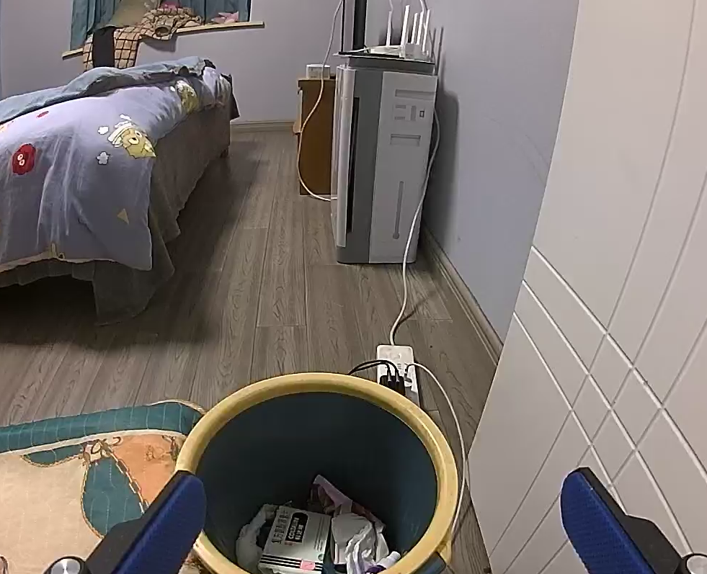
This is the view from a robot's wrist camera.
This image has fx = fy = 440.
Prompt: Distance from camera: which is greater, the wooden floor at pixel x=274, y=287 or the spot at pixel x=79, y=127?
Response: The wooden floor at pixel x=274, y=287.

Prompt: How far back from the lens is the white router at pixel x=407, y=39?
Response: 123.1cm.

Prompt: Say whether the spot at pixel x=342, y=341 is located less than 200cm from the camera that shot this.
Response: Yep.

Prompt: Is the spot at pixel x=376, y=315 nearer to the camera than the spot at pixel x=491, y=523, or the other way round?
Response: The spot at pixel x=491, y=523.

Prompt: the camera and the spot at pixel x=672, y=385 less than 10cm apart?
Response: Nope.

